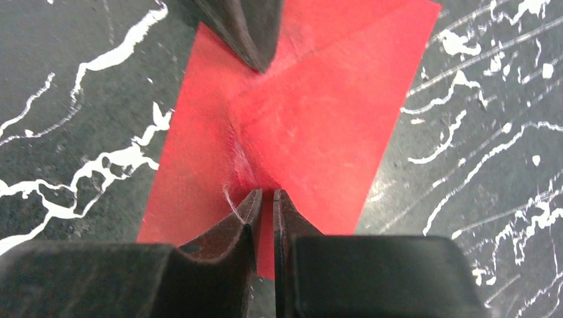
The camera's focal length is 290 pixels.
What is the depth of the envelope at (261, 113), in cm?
15.0
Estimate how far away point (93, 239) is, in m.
0.151
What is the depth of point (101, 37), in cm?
13.6
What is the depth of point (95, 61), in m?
0.138
